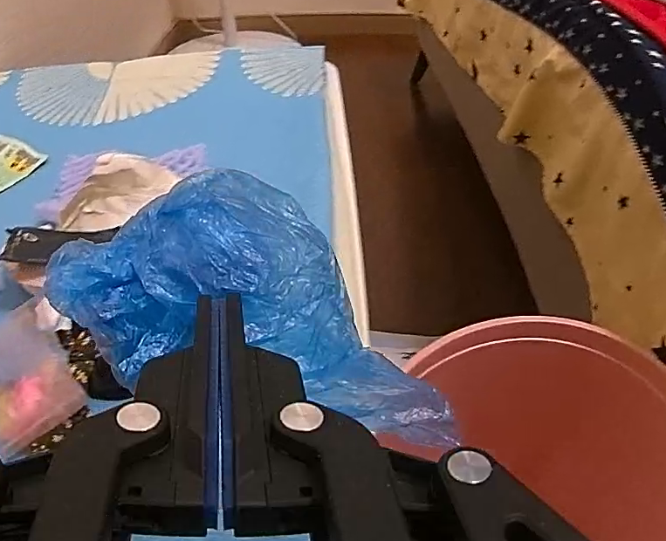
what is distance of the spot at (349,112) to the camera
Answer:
123.2 centimeters
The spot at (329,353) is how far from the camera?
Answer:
13.9 centimeters
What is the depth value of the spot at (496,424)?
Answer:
40.2 centimeters
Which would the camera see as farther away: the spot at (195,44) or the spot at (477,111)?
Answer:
the spot at (195,44)
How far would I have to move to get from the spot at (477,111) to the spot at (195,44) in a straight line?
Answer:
96.9 centimeters
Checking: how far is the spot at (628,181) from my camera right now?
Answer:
38.9 centimeters
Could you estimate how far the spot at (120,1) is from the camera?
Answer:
106.0 centimeters
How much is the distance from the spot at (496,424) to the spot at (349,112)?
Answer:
96.8 centimeters
